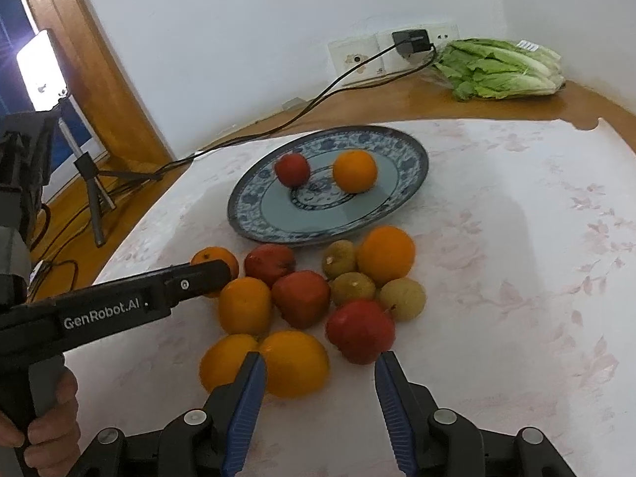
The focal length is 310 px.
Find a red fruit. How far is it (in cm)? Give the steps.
Location: (361, 329)
Opposite edges: (339, 350), (384, 310)
Size in the image = √((384 − 339)² + (350 − 310)²) = 60 px
Actual size ≈ 2.8 cm
Distance from the camera = focal length × actual size / size in the image = 310 × 2.8 / 60 = 14.5 cm
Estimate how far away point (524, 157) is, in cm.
21.4
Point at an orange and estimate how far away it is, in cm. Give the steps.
Location: (298, 365)
Opposite edges: (288, 330), (302, 396)
Size in the image = √((302 − 288)² + (396 − 330)²) = 67 px
Actual size ≈ 3.2 cm
Distance from the camera = focal length × actual size / size in the image = 310 × 3.2 / 67 = 14.8 cm
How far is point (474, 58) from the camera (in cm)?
31.1
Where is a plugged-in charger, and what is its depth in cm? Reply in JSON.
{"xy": [410, 41], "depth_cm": 35.7}
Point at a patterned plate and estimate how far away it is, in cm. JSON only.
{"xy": [268, 213], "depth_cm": 25.4}
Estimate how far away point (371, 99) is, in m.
0.395
